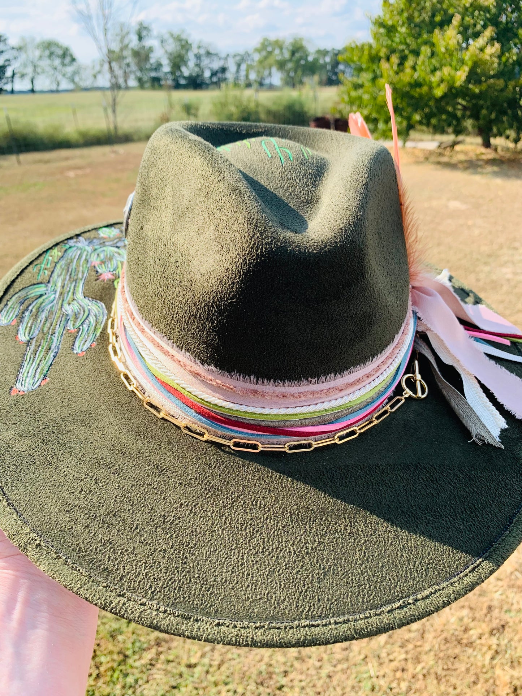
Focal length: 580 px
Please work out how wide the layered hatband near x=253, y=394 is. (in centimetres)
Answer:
Looks like 3 cm.
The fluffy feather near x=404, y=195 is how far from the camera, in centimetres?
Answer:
39 cm or so.
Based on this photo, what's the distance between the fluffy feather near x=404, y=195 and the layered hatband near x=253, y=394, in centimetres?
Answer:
18 cm
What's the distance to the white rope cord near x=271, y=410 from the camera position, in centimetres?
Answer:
About 31 cm from the camera.
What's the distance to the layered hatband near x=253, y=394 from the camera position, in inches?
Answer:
12 in, roughly.
